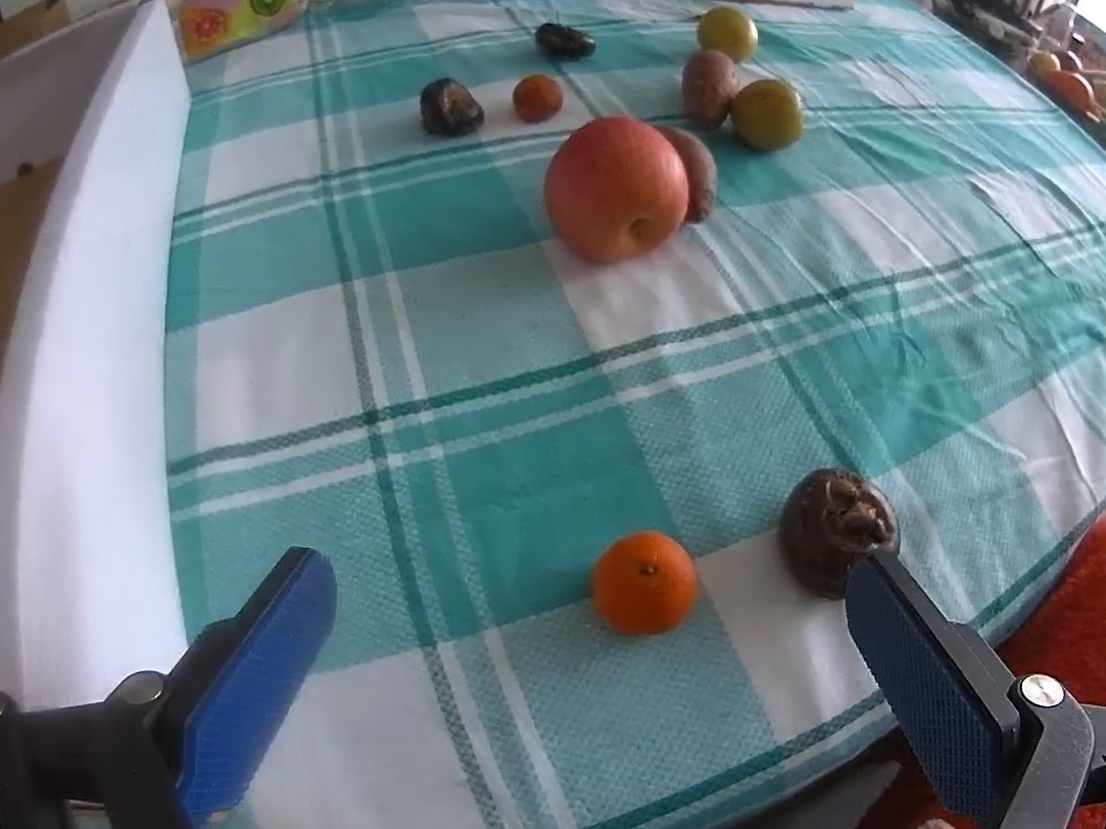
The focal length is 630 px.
Suppose the camera faces due south. Is the small orange near (642,577) on the east or west side of the dark wrinkled fruit near (449,111)?
Answer: West
Name the side of the dark brown fruit near (699,162) where the dark wrinkled fruit near (449,111) isn't, right or left.
Answer: Right
Trimming the image from the bottom edge upward, which of the small orange near (642,577) or the dark brown fruit near (699,162) stays visible longer?
Answer: The dark brown fruit
If something moved straight from the lens to each object at the same pace, which trip, to the small orange near (642,577) or the dark brown fruit near (699,162), would be quicker?
Answer: The small orange
A horizontal line sweeps up the photo from the bottom edge. Which of the small orange near (642,577) or the dark brown fruit near (699,162) does it touch first?
Answer: The small orange
